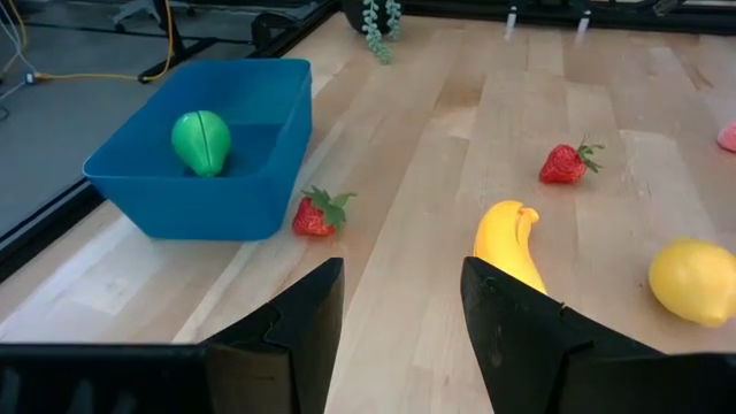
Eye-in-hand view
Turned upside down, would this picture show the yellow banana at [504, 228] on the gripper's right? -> No.
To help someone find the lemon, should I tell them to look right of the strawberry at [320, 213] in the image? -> Yes.
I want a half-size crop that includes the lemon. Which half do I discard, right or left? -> Left.
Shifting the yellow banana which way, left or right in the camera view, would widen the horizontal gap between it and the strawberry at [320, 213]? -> Right.
